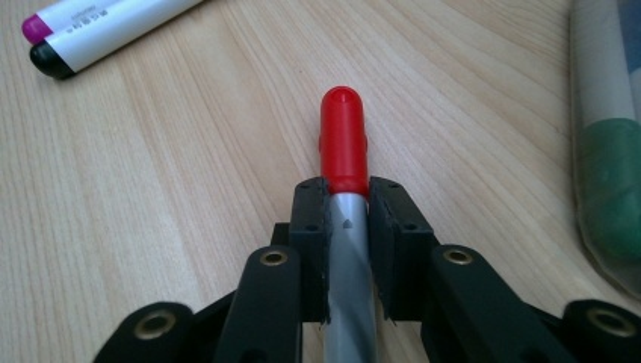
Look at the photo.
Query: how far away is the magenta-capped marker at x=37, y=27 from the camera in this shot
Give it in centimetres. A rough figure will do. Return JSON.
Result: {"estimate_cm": 14}
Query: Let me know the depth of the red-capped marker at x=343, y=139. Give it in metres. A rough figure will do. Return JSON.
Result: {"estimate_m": 0.10}
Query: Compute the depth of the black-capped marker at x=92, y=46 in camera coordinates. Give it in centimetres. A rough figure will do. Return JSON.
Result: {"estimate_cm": 14}
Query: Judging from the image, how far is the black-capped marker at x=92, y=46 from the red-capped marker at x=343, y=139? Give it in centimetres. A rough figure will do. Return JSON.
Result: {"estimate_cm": 12}
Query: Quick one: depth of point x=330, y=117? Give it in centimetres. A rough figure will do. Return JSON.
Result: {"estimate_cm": 11}
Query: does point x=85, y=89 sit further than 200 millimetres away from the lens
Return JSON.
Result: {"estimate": false}
